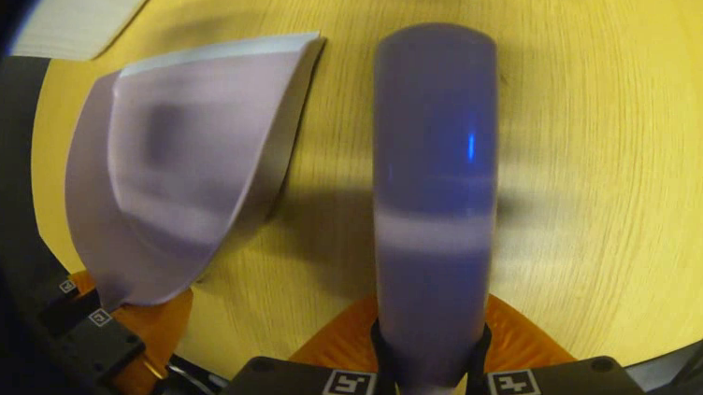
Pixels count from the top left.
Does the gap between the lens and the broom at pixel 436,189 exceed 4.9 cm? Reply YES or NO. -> YES
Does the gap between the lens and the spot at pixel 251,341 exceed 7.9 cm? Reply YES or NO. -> YES
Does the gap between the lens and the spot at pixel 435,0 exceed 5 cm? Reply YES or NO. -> YES
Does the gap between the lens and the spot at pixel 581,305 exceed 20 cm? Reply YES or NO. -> NO
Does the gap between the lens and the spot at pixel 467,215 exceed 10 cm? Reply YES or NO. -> NO
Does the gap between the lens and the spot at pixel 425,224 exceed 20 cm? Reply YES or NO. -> NO
